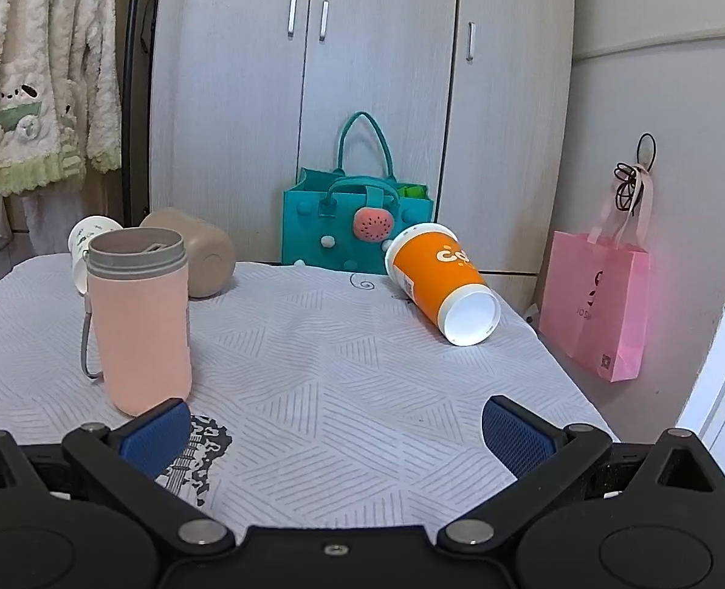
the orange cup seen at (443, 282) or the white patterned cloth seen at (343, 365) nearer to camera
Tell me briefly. Looks like the white patterned cloth.
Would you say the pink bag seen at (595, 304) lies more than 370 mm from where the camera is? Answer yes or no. yes
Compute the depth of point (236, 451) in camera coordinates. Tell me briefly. Around 254 mm.
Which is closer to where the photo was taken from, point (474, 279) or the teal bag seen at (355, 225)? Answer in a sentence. The nearer one is point (474, 279).
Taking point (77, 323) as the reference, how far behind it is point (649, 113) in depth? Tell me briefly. About 418 mm further away.
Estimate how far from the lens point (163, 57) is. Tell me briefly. About 859 mm from the camera.
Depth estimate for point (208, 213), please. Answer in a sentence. That's 1025 mm.
